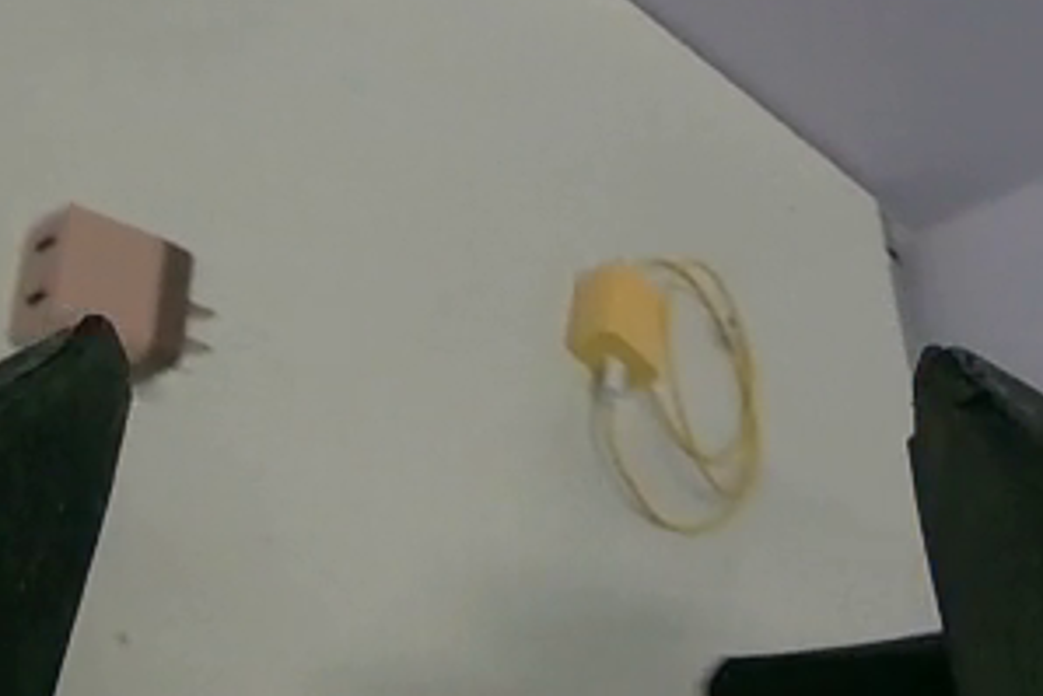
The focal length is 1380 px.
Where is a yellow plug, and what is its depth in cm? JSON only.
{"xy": [617, 320], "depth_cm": 62.0}
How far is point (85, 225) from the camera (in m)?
0.40
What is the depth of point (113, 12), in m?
0.48
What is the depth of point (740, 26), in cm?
83.6
